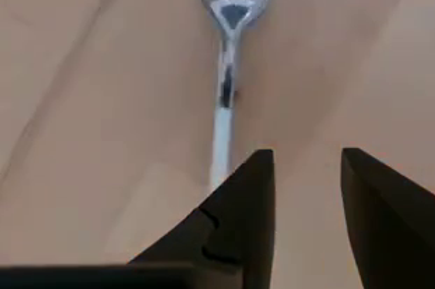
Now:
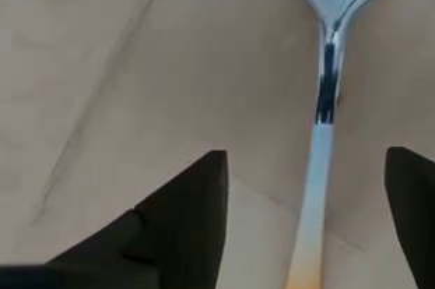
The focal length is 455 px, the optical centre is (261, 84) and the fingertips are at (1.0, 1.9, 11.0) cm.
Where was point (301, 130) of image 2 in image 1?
[205, 116]
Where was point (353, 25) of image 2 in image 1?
[246, 34]
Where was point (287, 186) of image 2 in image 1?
[198, 164]
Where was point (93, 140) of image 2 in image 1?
[43, 132]
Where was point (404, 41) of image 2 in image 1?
[285, 49]
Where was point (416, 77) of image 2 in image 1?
[294, 76]
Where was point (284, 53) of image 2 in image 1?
[190, 62]
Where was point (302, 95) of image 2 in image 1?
[207, 89]
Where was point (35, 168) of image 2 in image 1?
out of view
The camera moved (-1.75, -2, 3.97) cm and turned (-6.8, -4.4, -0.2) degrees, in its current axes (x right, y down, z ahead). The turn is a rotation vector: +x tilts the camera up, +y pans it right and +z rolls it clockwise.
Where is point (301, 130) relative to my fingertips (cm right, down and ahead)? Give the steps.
Same point in image 1: (205, 116)
Lens distortion: small
Without the rotation = (205, 116) rotated by (6.8, 4.4, 0.2) degrees = (240, 62)
Parallax in y = 62 - 130 = -68 px
Pixels from centre = 62 - 84 = -22 px
Depth = (focal length * move down - pixels from centre * move ahead) / parallax = (455 * (-2) - (-22) * 3.97) / (-68) = (-910 - (-87.34)) / (-68) = -822.66 / (-68) = 12.1 cm
Right of the camera = (x - centre x) * depth / focal length = (301 - 261) * 12.1 / 455 = 1.1 cm
Down from the camera = (y - centre y) * depth / focal length = (130 - 84) * 12.1 / 455 = 1.2 cm
Offset = (right, down, depth) - fingertips = (1.1, 1.2, 12.1) - (1.0, 1.9, 11.0) = (0.1, -0.7, 1.1) cm
Is that point where the fingertips would close? maybe
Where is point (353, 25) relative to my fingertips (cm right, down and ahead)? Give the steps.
Same point in image 1: (246, 34)
Lens distortion: small
Without the rotation = (246, 34) rotated by (6.8, 4.4, 0.2) degrees = (281, -22)
Parallax in x = 281 - 353 = -72 px
Pixels from centre = 281 - 261 = 20 px
Depth = (focal length * move right - pixels from centre * move ahead) / parallax = (455 * (-1.75) - 20 * 3.97) / (-72) = (-796.25 - 79.4) / (-72) = -875.65 / (-72) = 12.2 cm
Right of the camera = (x - centre x) * depth / focal length = (353 - 261) * 12.2 / 455 = 2.5 cm
Down from the camera = (y - centre y) * depth / focal length = (25 - 84) * 12.2 / 455 = -1.6 cm
Offset = (right, down, depth) - fingertips = (2.5, -1.6, 12.2) - (1.0, 1.9, 11.0) = (1.5, -3.5, 1.2) cm
Is that point where the fingertips would close? no
